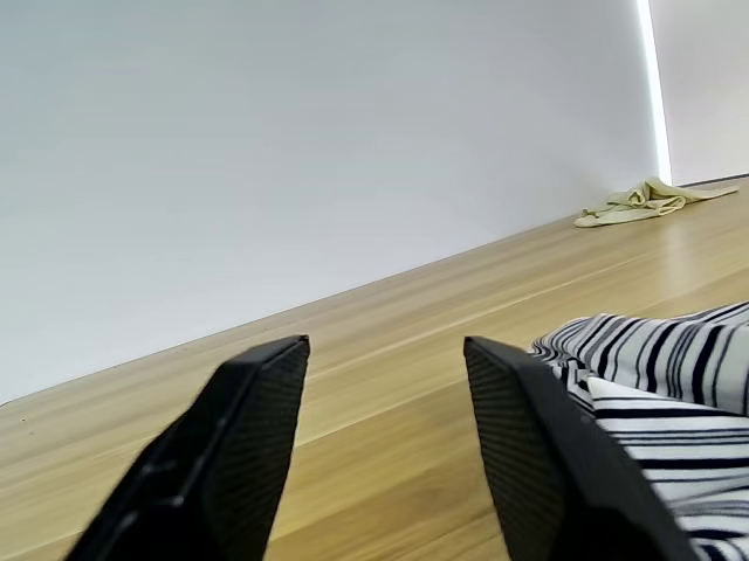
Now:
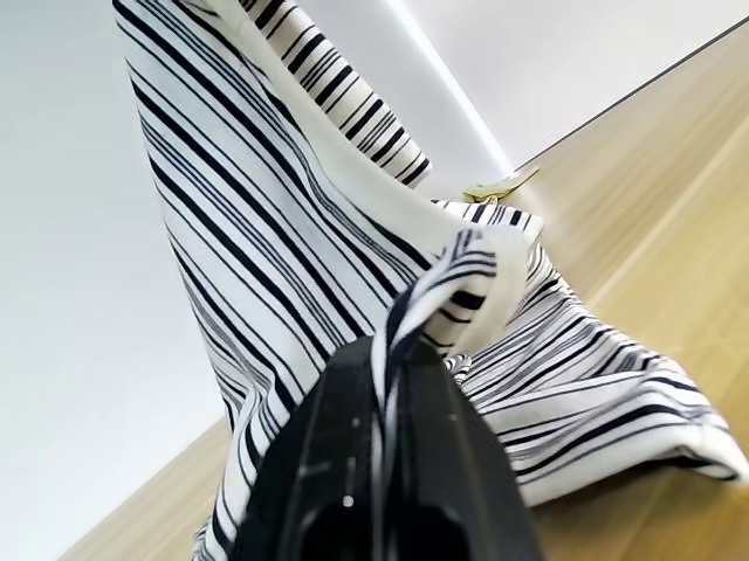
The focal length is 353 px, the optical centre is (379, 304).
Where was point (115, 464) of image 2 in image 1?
[263, 308]
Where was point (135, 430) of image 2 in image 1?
[288, 287]
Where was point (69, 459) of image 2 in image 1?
[231, 287]
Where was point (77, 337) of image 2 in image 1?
[277, 185]
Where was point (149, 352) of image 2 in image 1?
[324, 225]
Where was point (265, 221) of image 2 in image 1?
out of view
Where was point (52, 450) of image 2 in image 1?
[221, 272]
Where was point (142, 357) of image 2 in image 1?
[317, 227]
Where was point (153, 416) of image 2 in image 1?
[306, 282]
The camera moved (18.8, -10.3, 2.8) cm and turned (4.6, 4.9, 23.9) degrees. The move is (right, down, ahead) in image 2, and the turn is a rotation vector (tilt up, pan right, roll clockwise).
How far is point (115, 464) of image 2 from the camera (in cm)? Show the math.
Match in image 1: (263, 308)
Lens distortion: small
Corrected for the turn = (263, 308) rotated by (-4.6, -4.9, -23.9) degrees = (246, 391)
Disparity in x = 246 - 115 = 131 px
Pixels from centre = 246 - 379 = -133 px
Depth = (focal length · move right - pixels from centre · move ahead) / disparity = (353 · 18.8 - (-133) · 2.8) / 131 = (6636.4 - (-372.4)) / 131 = 7008.8 / 131 = 53.5 cm
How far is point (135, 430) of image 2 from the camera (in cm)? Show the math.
Match in image 1: (288, 287)
Lens distortion: small
Corrected for the turn = (288, 287) rotated by (-4.6, -4.9, -23.9) degrees = (262, 360)
Disparity in x = 262 - 135 = 127 px
Pixels from centre = 262 - 379 = -117 px
Depth = (focal length · move right - pixels from centre · move ahead) / disparity = (353 · 18.8 - (-117) · 2.8) / 127 = (6636.4 - (-327.6)) / 127 = 6964 / 127 = 54.8 cm
